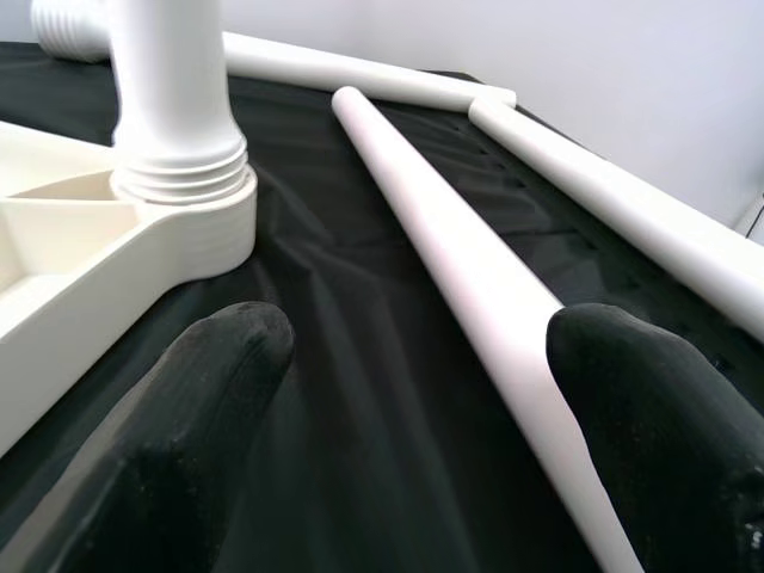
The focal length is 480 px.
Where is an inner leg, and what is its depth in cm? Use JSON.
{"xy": [454, 275], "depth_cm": 19.6}
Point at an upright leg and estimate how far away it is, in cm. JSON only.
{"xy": [179, 131], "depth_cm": 18.4}
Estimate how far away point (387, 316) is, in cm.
21.4
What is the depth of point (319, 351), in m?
0.192
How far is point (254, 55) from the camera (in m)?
0.445
